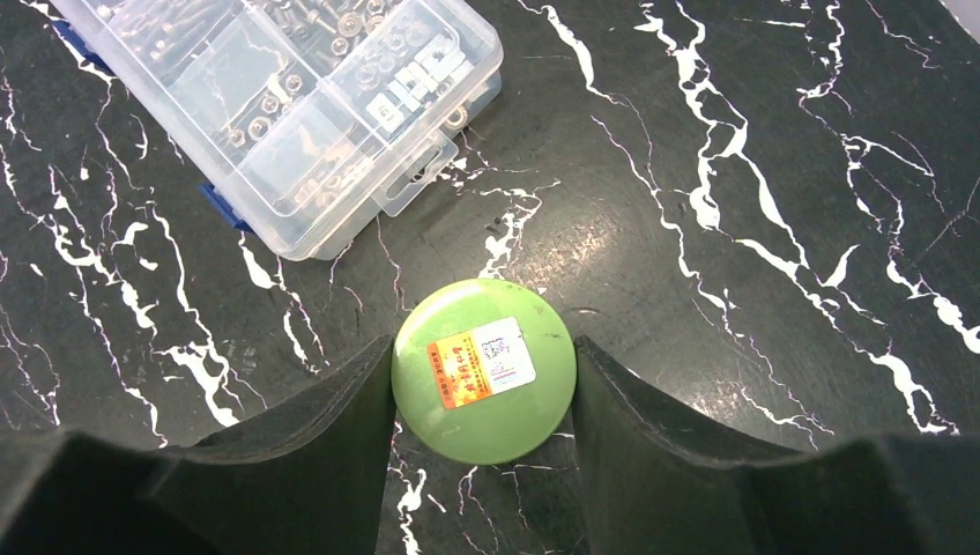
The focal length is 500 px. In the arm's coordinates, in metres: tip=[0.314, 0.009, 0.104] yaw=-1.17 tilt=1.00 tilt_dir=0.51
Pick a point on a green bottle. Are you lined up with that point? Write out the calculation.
Green bottle: at (462, 330)
Where the gripper would land, going straight down: (484, 346)
Offset right in the image: about -0.003 m
Offset up in the image: about 0.005 m
Image right, in the arm's axes = (cos(yaw), sin(yaw)) = (cos(-1.17), sin(-1.17)) = (0.390, -0.921)
Image up, in the arm's axes = (-sin(yaw), cos(yaw)) = (0.921, 0.390)
Move = offset right * image right + offset up * image up = -0.003 * (0.390, -0.921) + 0.005 * (0.921, 0.390) = (0.003, 0.005) m
Target = tip + move = (0.314, 0.009) + (0.003, 0.005) = (0.317, 0.014) m
Length of the move = sqrt(0.003^2 + 0.005^2) = 0.006 m
Lined up (within 0.02 m)? 0.006 < 0.02, so yes
